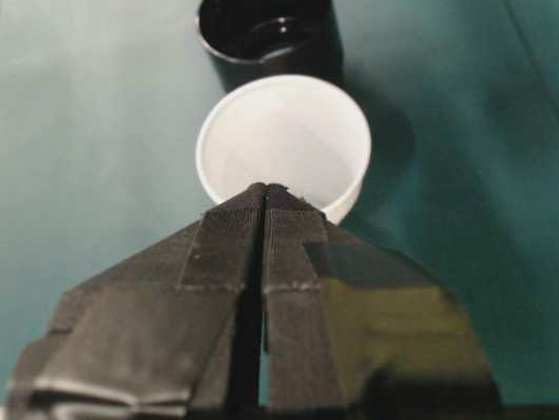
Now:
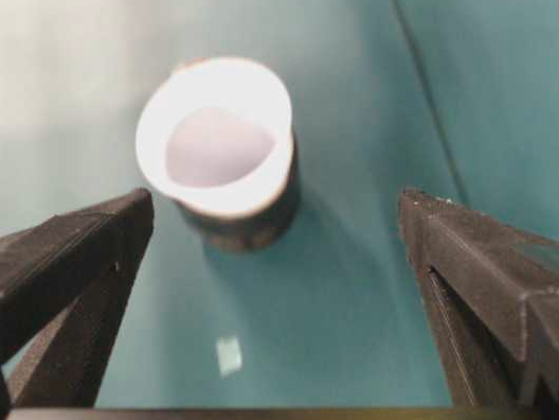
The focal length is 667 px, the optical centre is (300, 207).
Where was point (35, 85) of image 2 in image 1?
[116, 11]
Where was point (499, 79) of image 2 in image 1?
out of view
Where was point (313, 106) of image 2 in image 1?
[384, 9]
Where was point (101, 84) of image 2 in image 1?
[177, 6]
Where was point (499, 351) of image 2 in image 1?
on the gripper
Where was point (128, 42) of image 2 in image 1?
out of view
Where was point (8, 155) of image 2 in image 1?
[90, 70]
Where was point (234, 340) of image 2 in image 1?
hidden
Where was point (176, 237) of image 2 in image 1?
hidden
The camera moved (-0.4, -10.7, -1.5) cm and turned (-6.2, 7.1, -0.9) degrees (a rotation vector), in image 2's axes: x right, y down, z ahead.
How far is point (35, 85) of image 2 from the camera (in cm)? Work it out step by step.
In image 1: (116, 11)
Lens distortion: small
With the camera's turn undone = (116, 11) rotated by (6.2, -7.1, 0.9) degrees = (18, -85)
Disparity in y = -85 - 85 = -170 px
Pixels from centre = -85 - 207 = -292 px
Depth = (focal length × move down - pixels from centre × move ahead) / disparity = (667 × (-10.7) - (-292) × (-1.5)) / (-170) = (-7136.9 - 438) / (-170) = -7574.9 / (-170) = 44.6 cm
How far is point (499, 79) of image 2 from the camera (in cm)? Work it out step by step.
In image 1: out of view, so can't triangulate
Depth ≈ 42.7 cm
